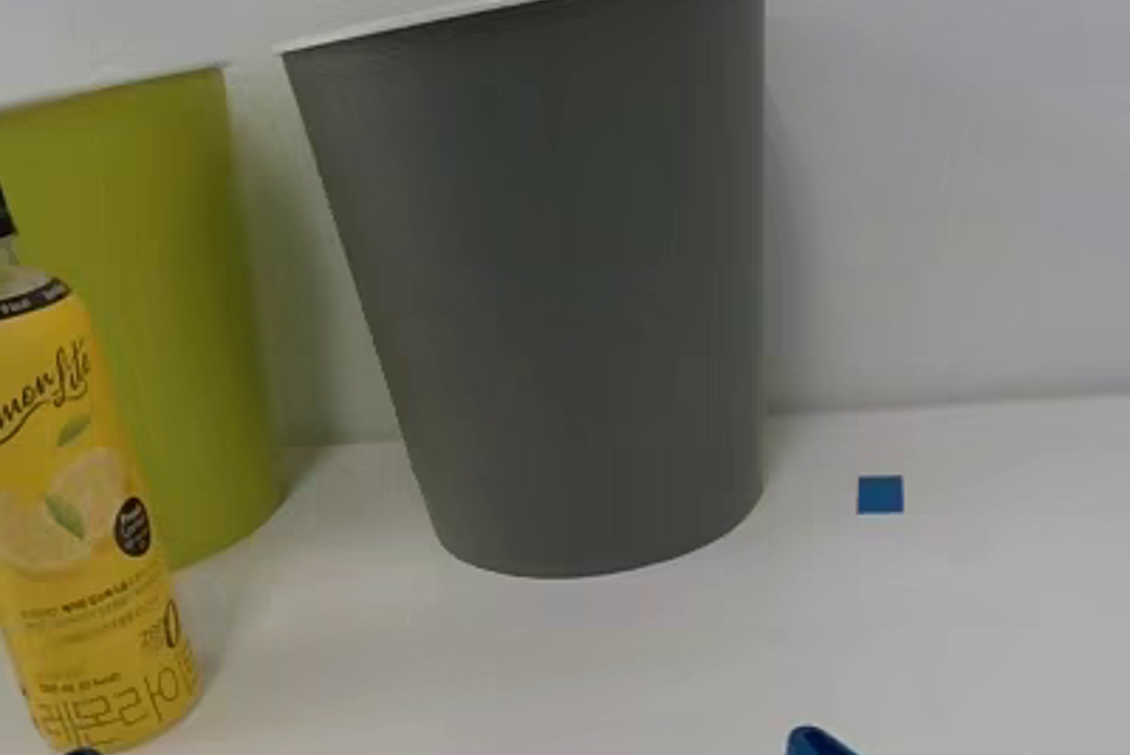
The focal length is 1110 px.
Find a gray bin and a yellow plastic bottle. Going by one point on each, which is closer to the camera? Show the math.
Gray bin: pixel (560, 272), depth ≈ 41.6 cm
Yellow plastic bottle: pixel (46, 476), depth ≈ 36.7 cm
Comparison: 36.7 < 41.6
Closer: yellow plastic bottle
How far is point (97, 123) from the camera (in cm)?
46.4
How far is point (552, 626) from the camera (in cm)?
43.8
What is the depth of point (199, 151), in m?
0.512
